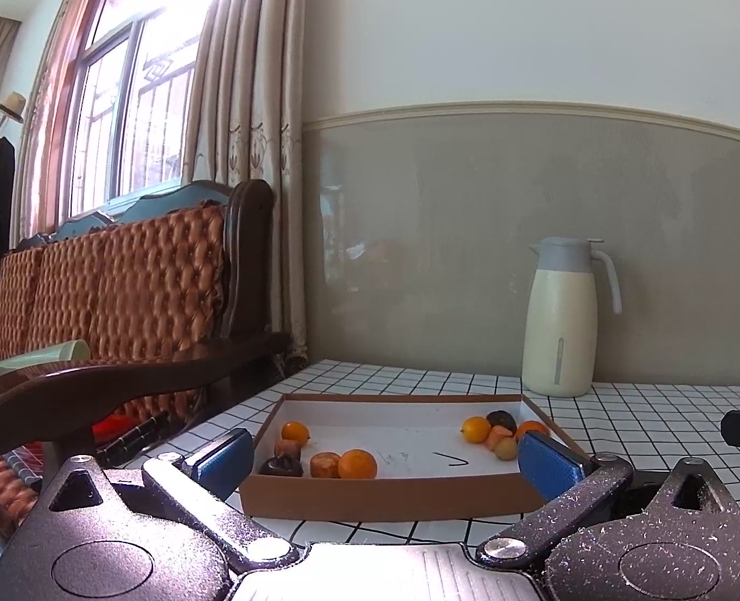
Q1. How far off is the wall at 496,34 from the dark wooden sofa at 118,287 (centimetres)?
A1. Around 109.4 cm.

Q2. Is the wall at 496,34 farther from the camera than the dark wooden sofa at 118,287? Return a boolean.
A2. false

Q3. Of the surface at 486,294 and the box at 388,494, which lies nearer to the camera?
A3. The box at 388,494 sits closer.

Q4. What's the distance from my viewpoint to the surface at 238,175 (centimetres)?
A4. Maybe 88.4 cm.

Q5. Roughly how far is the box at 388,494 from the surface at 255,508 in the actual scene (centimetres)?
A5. Straight line: 12.0 cm.

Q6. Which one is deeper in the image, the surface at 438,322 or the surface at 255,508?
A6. The surface at 438,322 is the more distant one.

